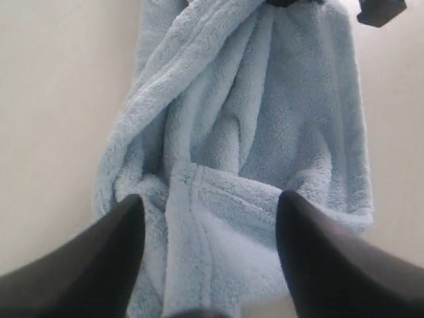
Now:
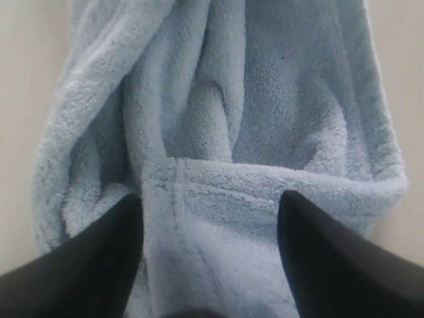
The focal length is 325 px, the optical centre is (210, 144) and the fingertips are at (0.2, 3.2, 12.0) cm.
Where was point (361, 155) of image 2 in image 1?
[341, 196]
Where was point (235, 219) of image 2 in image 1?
[232, 216]
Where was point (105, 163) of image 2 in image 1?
[146, 159]
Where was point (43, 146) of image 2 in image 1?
[113, 135]
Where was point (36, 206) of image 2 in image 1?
[100, 174]
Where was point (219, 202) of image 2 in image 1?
[223, 201]
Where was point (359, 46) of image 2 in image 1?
[351, 110]
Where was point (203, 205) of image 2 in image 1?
[211, 200]
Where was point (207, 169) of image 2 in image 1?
[218, 176]
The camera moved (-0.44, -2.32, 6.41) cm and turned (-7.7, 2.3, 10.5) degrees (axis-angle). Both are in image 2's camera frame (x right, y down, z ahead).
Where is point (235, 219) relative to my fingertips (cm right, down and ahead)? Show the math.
In image 1: (232, 216)
Lens distortion: small
Corrected for the turn = (232, 216) rotated by (7.7, -2.3, -10.5) degrees = (227, 167)
Parallax in y = 167 - 219 = -52 px
Pixels from centre = 167 - 144 = 23 px
Depth = (focal length * move down - pixels from centre * move ahead) / parallax = (325 * (-2.32) - 23 * 6.41) / (-52) = (-754 - 147.43) / (-52) = -901.43 / (-52) = 17.3 cm
Right of the camera = (x - centre x) * depth / focal length = (235 - 210) * 17.3 / 325 = 1.3 cm
Down from the camera = (y - centre y) * depth / focal length = (219 - 144) * 17.3 / 325 = 4.0 cm
Offset = (right, down, depth) - fingertips = (1.3, 4.0, 17.3) - (0.2, 3.2, 12.0) = (1.1, 0.8, 5.3) cm
Is that point where the fingertips would close? no
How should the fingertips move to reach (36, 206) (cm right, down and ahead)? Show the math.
In image 1: (100, 174)
Lens distortion: small
Corrected for the turn = (100, 174) rotated by (7.7, -2.3, -10.5) degrees = (90, 151)
Parallax in y = 151 - 206 = -55 px
Pixels from centre = 151 - 144 = 7 px
Depth = (focal length * move down - pixels from centre * move ahead) / parallax = (325 * (-2.32) - 7 * 6.41) / (-55) = (-754 - 44.87) / (-55) = -798.87 / (-55) = 14.5 cm
Right of the camera = (x - centre x) * depth / focal length = (36 - 210) * 14.5 / 325 = -7.8 cm
Down from the camera = (y - centre y) * depth / focal length = (206 - 144) * 14.5 / 325 = 2.8 cm
Offset = (right, down, depth) - fingertips = (-7.8, 2.8, 14.5) - (0.2, 3.2, 12.0) = (-8.0, -0.4, 2.5) cm
Is that point where the fingertips would close? no
